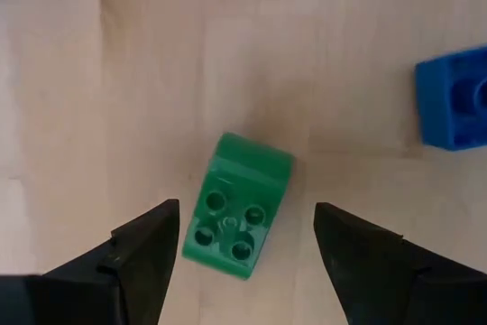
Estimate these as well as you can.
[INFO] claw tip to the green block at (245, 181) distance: 1.4 cm
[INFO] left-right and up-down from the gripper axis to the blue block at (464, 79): right by 6.7 cm, up by 4.9 cm
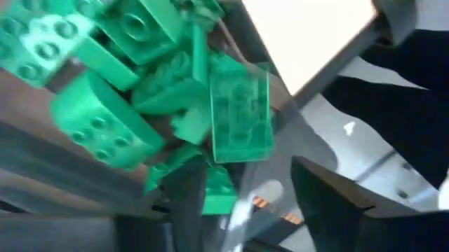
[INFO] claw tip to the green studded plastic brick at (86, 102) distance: 8.7 cm
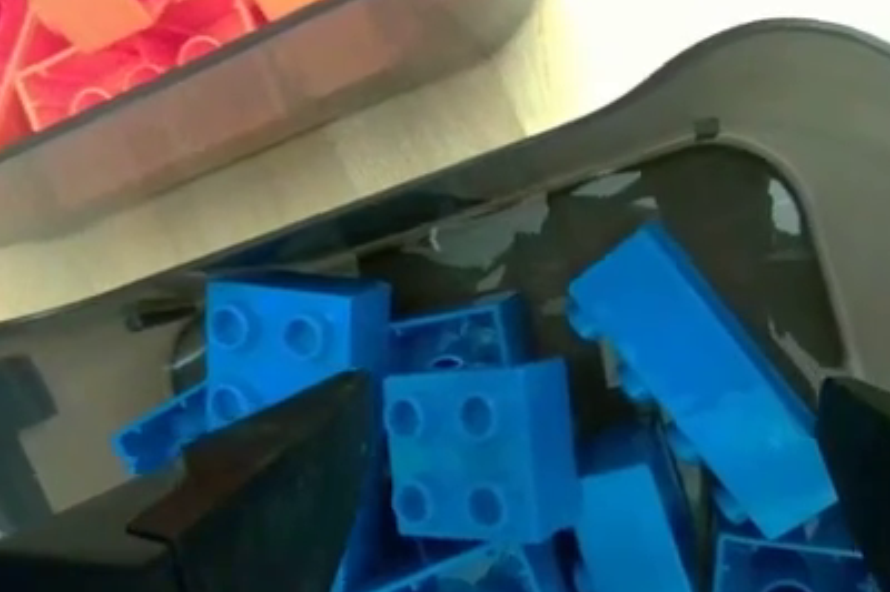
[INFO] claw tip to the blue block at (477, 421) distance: 3.4 cm
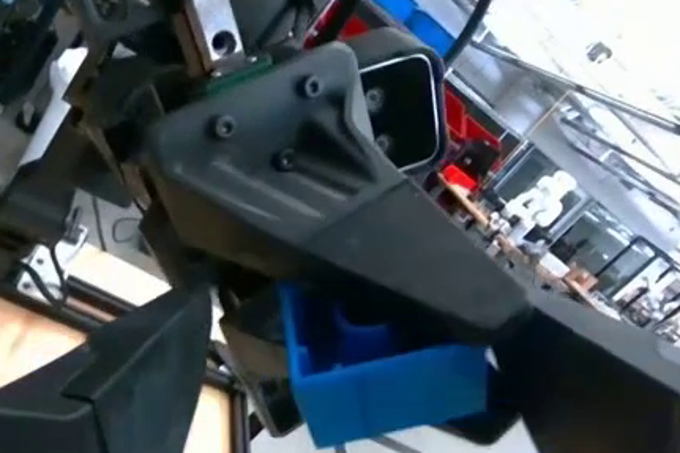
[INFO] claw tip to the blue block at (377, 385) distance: 2.3 cm
